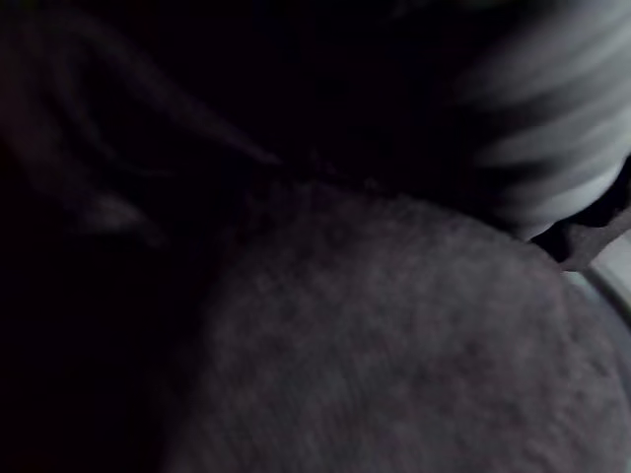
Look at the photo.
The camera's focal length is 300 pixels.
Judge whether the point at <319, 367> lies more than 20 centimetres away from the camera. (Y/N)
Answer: N
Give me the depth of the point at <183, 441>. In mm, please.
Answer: 71 millimetres, roughly.
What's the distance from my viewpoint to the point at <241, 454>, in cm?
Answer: The point at <241, 454> sits about 7.8 centimetres away.
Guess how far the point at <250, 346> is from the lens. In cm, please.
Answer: Approximately 8.5 centimetres.
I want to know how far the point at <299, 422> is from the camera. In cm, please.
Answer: It's roughly 8.5 centimetres from the lens.
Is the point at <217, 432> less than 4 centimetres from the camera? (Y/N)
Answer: N
